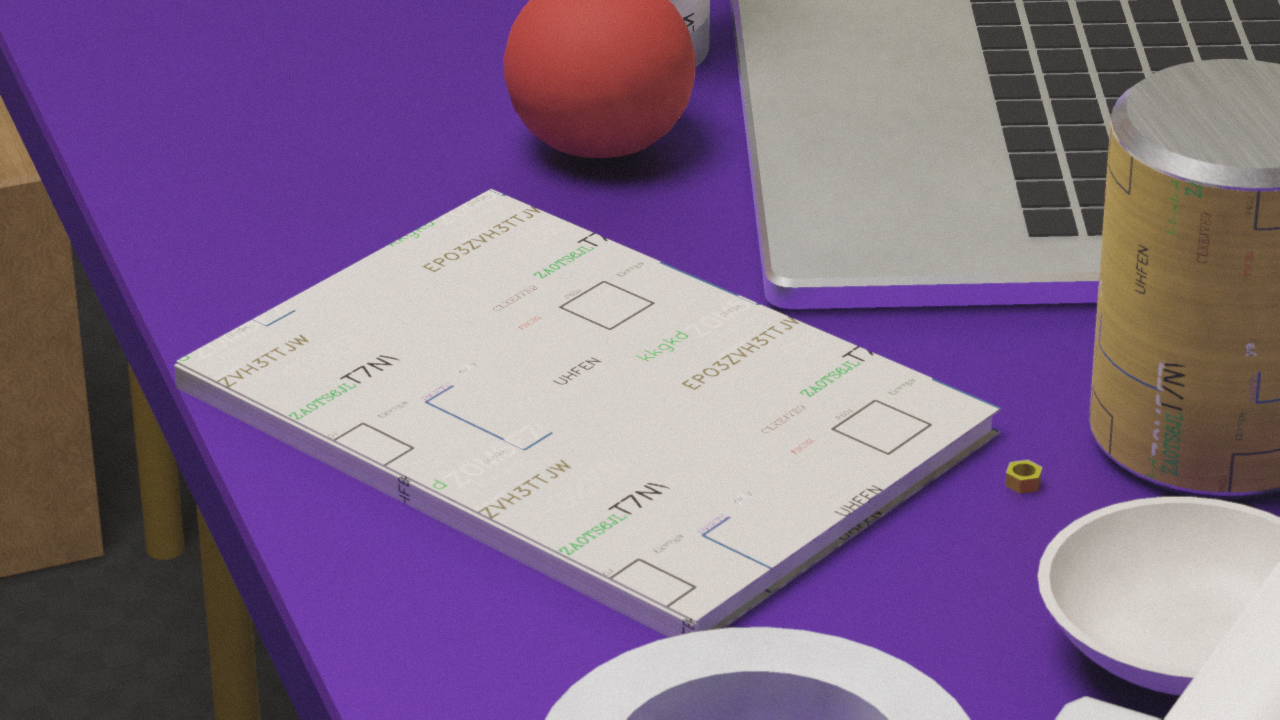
What depth does the camera see the point at (783, 719) at (centimeters)?
93
depth of the bowl at pixel (1157, 583)
(Unit: centimeters)
99
Taking depth into account, what's the distance between the bowl at pixel (1157, 583) and the nut at pixel (1023, 476) (centimeters)?
6
Given 90 cm, is the point at (876, 357) nearer the camera than that? (yes/no)
No.
Along the viewing direction, how far away is the book at pixel (591, 411) (centimeters)?
106
What's the distance between the book at pixel (591, 411) and the point at (659, 511) (centimeters)?
6
Check whether the point at (401, 457) lies at a greater depth than the point at (907, 28). (yes/no)
No.
How far is the point at (401, 457) to the point at (907, 28) (centimeters)?
32
